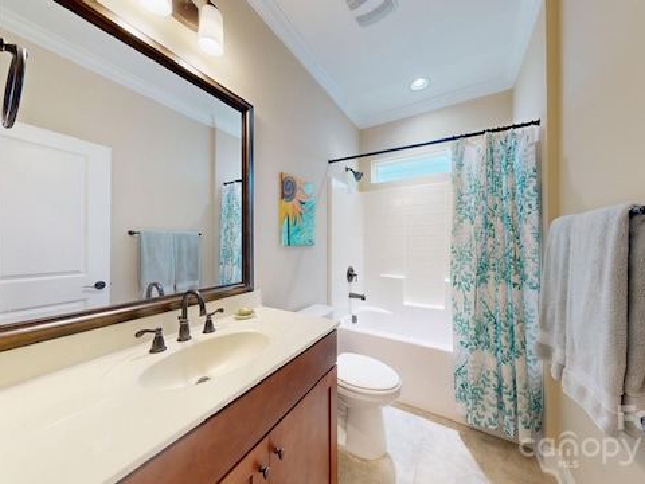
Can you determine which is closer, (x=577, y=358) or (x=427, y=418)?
(x=577, y=358)

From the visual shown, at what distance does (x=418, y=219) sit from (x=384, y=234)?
0.38 meters

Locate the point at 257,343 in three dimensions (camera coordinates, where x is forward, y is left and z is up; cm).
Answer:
(104, 26, -41)

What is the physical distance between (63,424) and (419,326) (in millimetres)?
2499

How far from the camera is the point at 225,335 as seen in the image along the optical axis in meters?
1.04

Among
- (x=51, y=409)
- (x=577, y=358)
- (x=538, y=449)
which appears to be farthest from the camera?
(x=538, y=449)

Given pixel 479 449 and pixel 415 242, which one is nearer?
pixel 479 449

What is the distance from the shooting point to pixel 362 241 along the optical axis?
113 inches

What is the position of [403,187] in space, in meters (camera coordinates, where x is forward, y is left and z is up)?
(2.65, -0.85, 0.56)

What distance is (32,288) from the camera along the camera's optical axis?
2.43 ft

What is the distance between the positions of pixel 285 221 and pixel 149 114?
87 cm

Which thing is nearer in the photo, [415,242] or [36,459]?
[36,459]

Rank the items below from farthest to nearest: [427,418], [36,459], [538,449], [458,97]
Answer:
1. [458,97]
2. [427,418]
3. [538,449]
4. [36,459]

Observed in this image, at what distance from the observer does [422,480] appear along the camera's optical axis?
4.30 feet

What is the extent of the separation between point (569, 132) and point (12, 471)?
2038 millimetres

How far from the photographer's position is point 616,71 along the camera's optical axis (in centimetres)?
86

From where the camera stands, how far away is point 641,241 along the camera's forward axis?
696mm

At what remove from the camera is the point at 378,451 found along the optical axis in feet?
4.75

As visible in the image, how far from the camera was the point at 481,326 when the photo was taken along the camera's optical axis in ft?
5.19

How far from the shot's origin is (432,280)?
250cm

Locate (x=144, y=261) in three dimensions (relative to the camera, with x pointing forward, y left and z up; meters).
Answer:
(1.00, 0.68, -0.07)

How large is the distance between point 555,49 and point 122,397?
225cm

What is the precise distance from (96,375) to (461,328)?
1.79 metres
